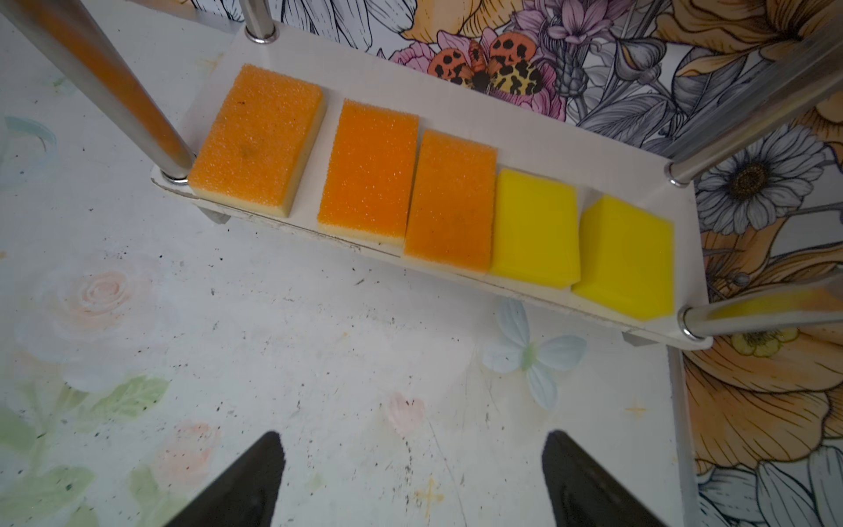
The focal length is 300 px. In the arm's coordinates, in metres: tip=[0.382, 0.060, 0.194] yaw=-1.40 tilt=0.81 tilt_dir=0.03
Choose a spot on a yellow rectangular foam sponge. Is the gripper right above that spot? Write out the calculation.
Yellow rectangular foam sponge: at (247, 171)
Going straight down, the gripper lands at: (384, 407)
Error right in the picture ≈ -0.115 m
Error up in the picture ≈ 0.158 m
Picture right, in the arm's axes = (cos(yaw), sin(yaw)) = (cos(-1.40), sin(-1.40)) = (0.170, -0.985)
Picture up, in the arm's axes = (-sin(yaw), cos(yaw)) = (0.985, 0.170)
Move = error right · picture right + error up · picture up = -0.115 · (0.170, -0.985) + 0.158 · (0.985, 0.170) = (0.136, 0.140) m
Goal = tip + move = (0.382, 0.060) + (0.136, 0.140) = (0.518, 0.200) m
Length of the move = √(0.136² + 0.140²) = 0.195 m
Lined up (within 0.02 m)? 0.195 ≥ 0.02, so no
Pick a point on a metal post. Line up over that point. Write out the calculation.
Metal post: at (98, 68)
Going straight down, the gripper lands at: (384, 407)
Error right in the picture ≈ -0.161 m
Error up in the picture ≈ 0.157 m
Picture right, in the arm's axes = (cos(yaw), sin(yaw)) = (cos(-1.40), sin(-1.40)) = (0.170, -0.985)
Picture up, in the arm's axes = (-sin(yaw), cos(yaw)) = (0.985, 0.170)
Move = error right · picture right + error up · picture up = -0.161 · (0.170, -0.985) + 0.157 · (0.985, 0.170) = (0.127, 0.185) m
Goal = tip + move = (0.382, 0.060) + (0.127, 0.185) = (0.509, 0.245) m
Length of the move = √(0.127² + 0.185²) = 0.224 m
Lined up before the move (within 0.02 m)? 0.224 ≥ 0.02, so no
